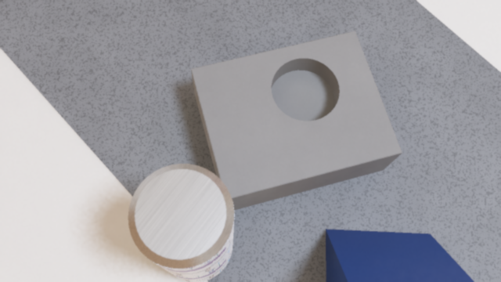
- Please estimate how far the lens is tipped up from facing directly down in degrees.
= 19
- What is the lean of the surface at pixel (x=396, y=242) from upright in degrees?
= 31
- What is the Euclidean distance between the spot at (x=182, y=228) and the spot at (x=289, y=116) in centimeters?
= 16
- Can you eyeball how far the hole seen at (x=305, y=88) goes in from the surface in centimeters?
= 2
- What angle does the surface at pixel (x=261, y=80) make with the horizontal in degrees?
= 0
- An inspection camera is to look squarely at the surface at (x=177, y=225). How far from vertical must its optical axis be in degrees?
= 0
